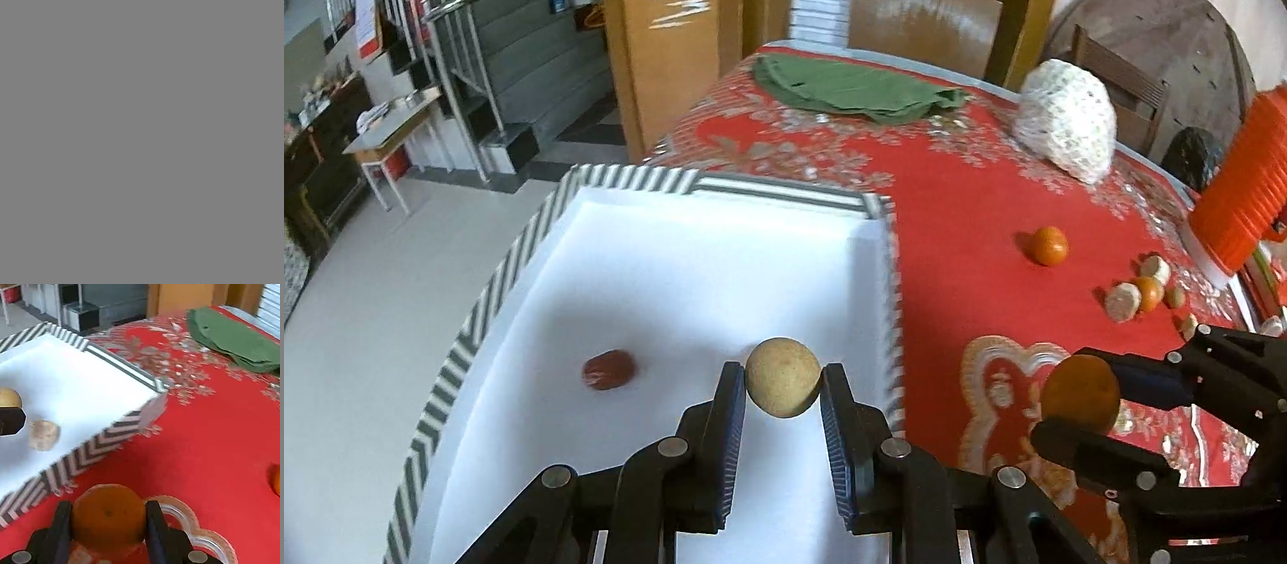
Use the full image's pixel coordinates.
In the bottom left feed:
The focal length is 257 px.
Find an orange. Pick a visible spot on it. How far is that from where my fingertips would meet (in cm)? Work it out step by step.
Where the fingertips would meet: at (105, 513), depth ≈ 12.9 cm
Orange: at (108, 515), depth ≈ 10.2 cm
Forward = object depth − fingertip depth = 10.2 − 12.9 = -2.7 cm
Right of the fingertips ≈ 0.1 cm
Down from the fingertips ≈ -0.7 cm
Distance = √(forward² + right² + down²) = √((-2.7)² + 0.1² + (-0.7)²) = 2.8 cm
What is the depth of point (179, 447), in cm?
24.1
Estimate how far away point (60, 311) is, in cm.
194.5
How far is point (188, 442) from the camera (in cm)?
24.5
